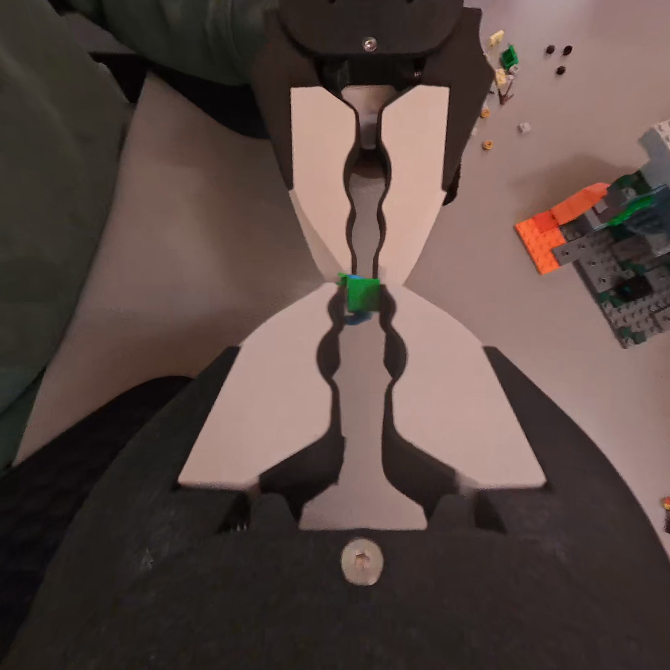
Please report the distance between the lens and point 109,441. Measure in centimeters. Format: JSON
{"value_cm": 25.4}
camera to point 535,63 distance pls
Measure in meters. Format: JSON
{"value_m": 0.313}
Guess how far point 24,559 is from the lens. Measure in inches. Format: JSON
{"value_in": 9.6}
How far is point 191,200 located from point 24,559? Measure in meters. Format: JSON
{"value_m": 0.264}
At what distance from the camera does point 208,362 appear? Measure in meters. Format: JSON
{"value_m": 0.279}
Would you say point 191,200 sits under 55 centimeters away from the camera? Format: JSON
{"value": true}
